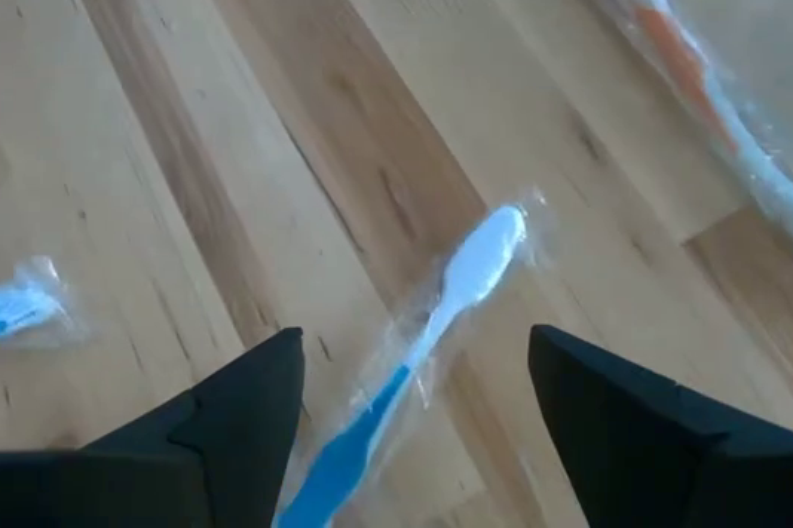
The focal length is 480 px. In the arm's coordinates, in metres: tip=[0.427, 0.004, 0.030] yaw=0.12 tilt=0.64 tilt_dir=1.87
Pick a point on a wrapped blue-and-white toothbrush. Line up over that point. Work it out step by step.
Wrapped blue-and-white toothbrush: at (418, 350)
Going straight down, the gripper lands at: (427, 347)
Error right in the picture ≈ -0.002 m
Error up in the picture ≈ -0.001 m
Picture right, in the arm's axes = (cos(yaw), sin(yaw)) = (cos(0.12), sin(0.12)) = (0.993, 0.120)
Picture up, in the arm's axes = (-sin(yaw), cos(yaw)) = (-0.120, 0.993)
Move = error right × picture right + error up × picture up = -0.002 × (0.993, 0.120) + (-0.001) × (-0.120, 0.993) = (-0.002, -0.001) m
New position = tip + move = (0.427, 0.004) + (-0.002, -0.001) = (0.425, 0.003) m
Distance to move = √((-0.002)² + (-0.001)²) = 0.002 m
Lined up before moving (within 0.02 m)? 0.002 < 0.02, so yes
